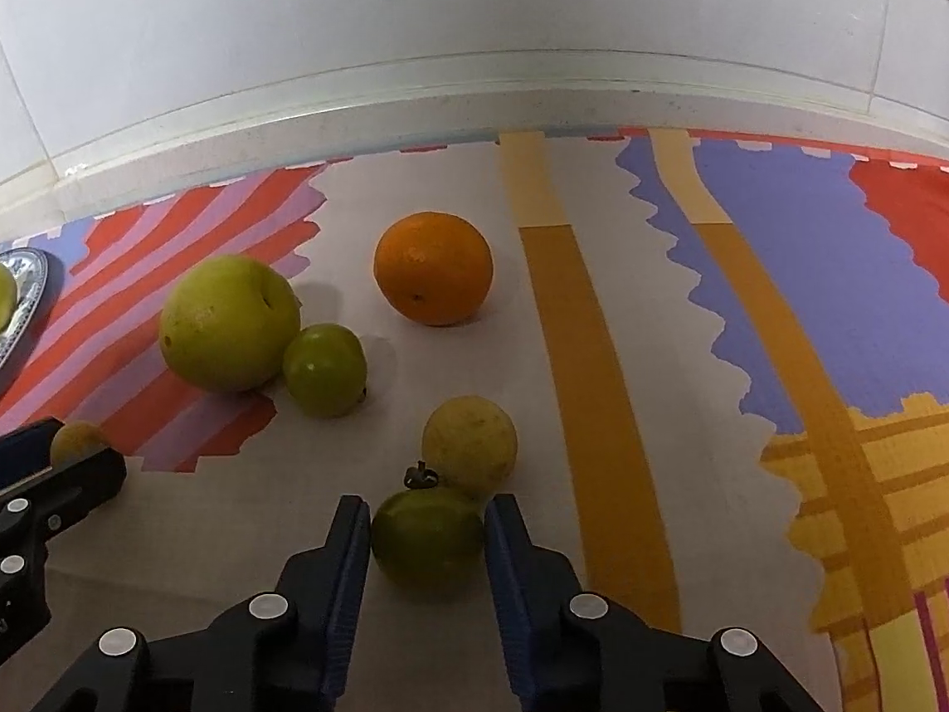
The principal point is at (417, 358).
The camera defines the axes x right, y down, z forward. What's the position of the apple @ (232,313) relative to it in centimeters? (-6.2, -1.9, 15.4)
